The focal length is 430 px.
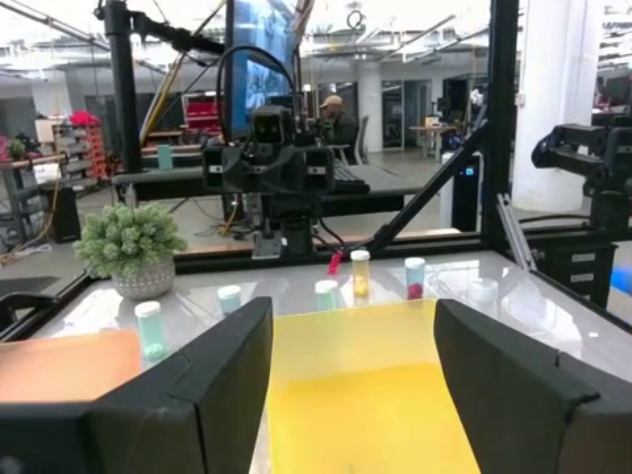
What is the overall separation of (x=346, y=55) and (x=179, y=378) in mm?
4132

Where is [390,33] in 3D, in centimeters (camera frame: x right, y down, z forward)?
(67.2, -183.8, 385.2)

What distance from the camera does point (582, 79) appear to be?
298.1 cm

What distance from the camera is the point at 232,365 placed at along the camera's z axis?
0.238 feet

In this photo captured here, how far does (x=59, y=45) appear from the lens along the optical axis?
13.439 feet

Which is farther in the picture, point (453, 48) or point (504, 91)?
point (453, 48)

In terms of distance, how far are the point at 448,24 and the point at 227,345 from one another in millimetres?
4436

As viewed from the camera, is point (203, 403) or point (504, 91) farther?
point (504, 91)

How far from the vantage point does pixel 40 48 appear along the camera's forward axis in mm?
4069

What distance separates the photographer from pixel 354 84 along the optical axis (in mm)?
3907

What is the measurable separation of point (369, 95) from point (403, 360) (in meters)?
3.809

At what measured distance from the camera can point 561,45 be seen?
2.956m

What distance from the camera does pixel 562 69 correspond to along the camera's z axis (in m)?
2.980

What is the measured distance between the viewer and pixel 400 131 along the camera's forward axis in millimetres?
4081

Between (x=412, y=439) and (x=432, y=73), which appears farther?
(x=432, y=73)

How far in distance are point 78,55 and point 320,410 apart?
190.58 inches

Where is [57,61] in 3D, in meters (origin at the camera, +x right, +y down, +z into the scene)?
(-2.515, -1.708, 4.127)

